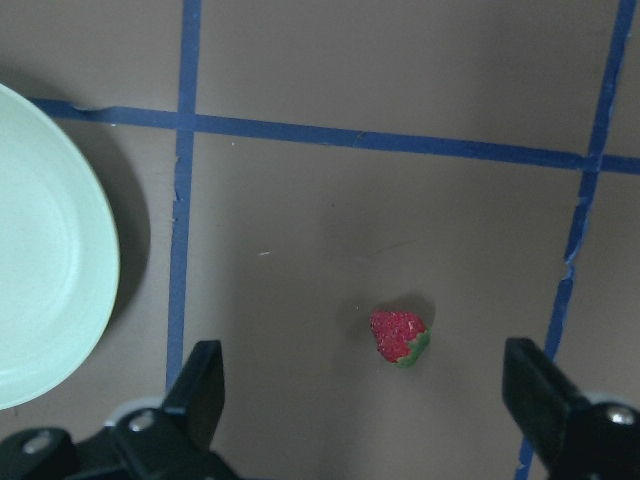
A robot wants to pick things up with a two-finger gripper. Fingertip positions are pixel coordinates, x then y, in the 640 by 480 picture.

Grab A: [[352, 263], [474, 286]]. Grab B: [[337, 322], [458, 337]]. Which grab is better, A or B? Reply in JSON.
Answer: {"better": "B", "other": "misses"}

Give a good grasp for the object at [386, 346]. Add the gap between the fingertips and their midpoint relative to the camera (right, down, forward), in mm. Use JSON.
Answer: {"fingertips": [[359, 348], [440, 315]], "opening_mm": 54, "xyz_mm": [44, 57, 288]}

